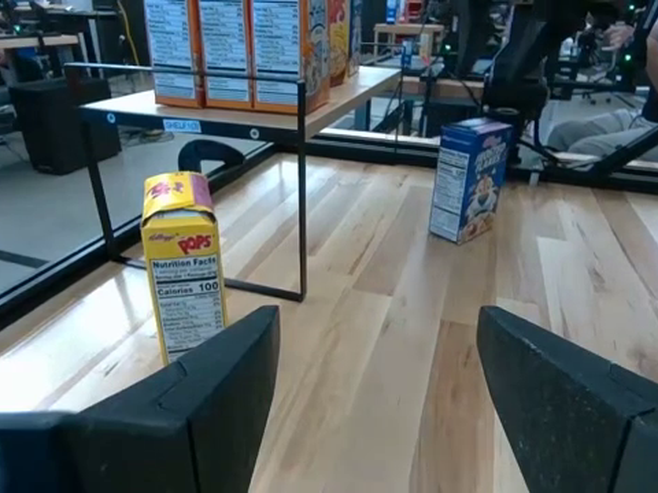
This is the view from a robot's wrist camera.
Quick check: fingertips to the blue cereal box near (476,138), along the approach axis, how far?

about 345 mm

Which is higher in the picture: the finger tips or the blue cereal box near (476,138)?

the blue cereal box near (476,138)

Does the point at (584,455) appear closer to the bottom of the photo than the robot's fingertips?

yes

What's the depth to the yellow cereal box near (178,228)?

about 239 mm

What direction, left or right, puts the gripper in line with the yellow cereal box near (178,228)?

left

